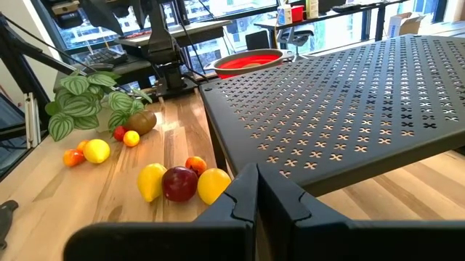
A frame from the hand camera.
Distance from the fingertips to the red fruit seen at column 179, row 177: 21.8 cm.
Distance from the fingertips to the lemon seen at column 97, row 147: 44.6 cm.
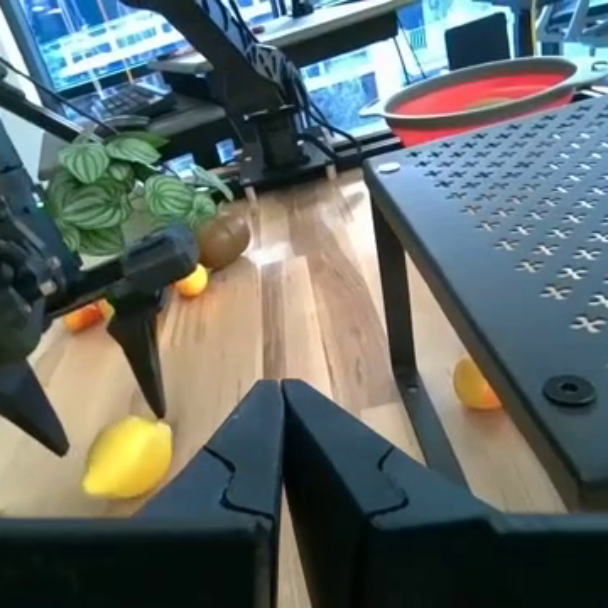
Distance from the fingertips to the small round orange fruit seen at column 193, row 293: 41.2 cm.
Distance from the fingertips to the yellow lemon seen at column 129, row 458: 22.3 cm.
